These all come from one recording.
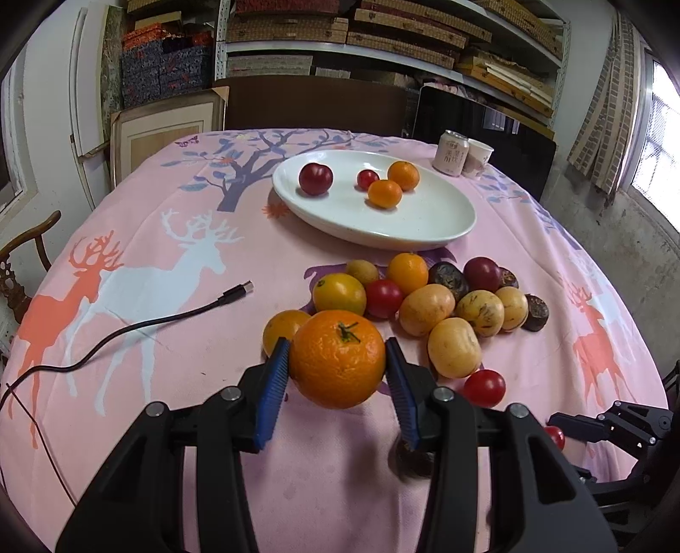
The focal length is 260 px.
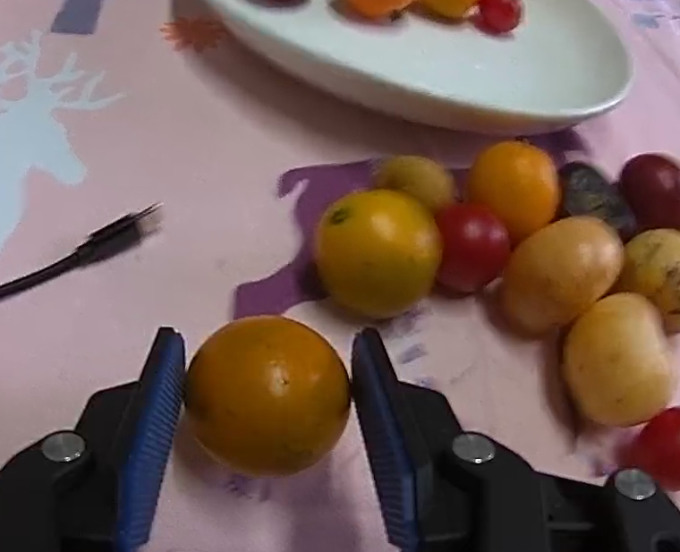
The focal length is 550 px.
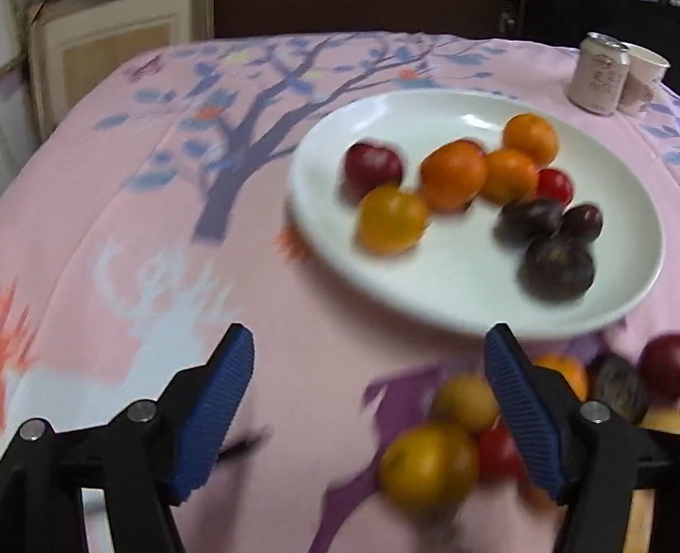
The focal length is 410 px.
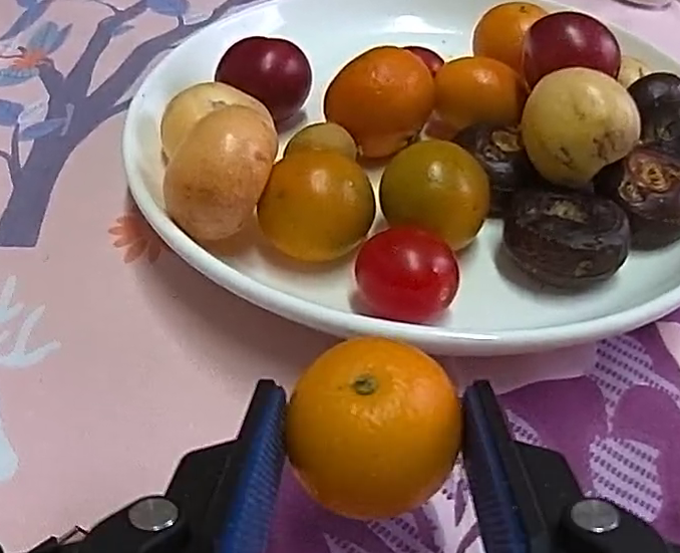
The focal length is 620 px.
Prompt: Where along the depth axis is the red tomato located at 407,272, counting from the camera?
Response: 173 mm

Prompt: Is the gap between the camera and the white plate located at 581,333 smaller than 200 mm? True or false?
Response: True

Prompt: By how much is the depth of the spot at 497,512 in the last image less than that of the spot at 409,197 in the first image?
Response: 259 mm

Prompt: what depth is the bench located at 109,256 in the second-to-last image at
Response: 235 mm

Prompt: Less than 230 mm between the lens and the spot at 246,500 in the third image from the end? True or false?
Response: True

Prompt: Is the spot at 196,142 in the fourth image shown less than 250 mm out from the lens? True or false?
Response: True

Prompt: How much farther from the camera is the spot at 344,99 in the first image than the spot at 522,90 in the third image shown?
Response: 564 mm

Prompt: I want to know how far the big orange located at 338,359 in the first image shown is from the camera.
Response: 99 mm

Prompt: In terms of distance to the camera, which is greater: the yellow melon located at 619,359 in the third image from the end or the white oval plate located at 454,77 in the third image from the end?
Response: The white oval plate

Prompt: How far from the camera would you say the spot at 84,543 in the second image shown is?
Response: 64 mm

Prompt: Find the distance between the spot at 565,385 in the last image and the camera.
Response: 183 mm

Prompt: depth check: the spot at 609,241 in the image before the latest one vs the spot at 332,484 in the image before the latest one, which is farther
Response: The spot at 609,241 in the image before the latest one

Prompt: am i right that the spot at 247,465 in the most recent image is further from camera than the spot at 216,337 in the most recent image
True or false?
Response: False

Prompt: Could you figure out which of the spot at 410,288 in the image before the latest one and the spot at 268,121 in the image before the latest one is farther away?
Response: The spot at 268,121 in the image before the latest one

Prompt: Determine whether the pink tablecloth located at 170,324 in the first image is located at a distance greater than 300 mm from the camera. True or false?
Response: False

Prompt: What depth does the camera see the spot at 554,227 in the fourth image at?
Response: 188 mm

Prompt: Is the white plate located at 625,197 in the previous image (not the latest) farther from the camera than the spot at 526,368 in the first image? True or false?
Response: True

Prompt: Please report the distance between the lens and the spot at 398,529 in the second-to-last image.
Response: 146 mm

